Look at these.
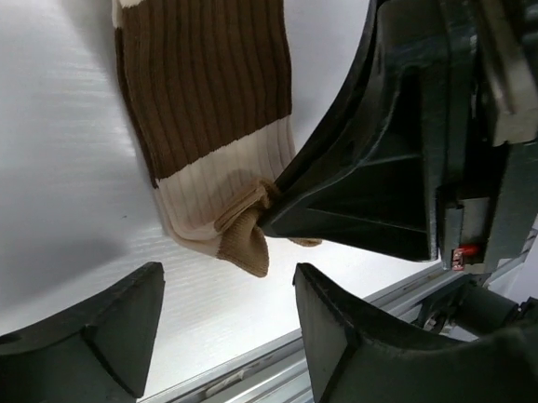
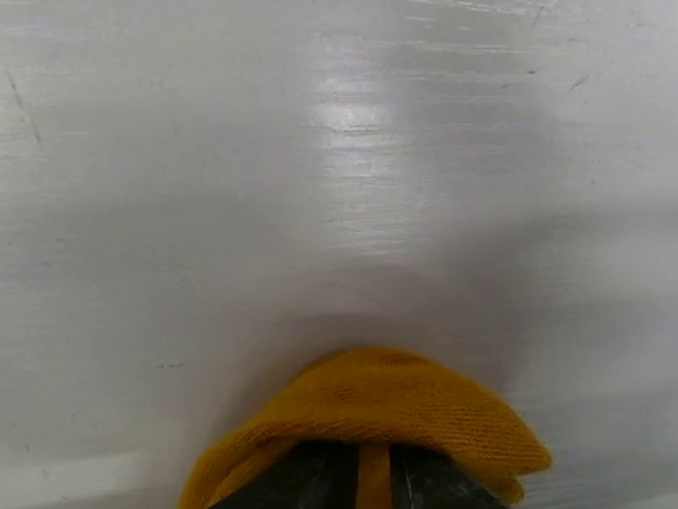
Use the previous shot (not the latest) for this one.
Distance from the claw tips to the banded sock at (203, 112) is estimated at 2.6 inches.
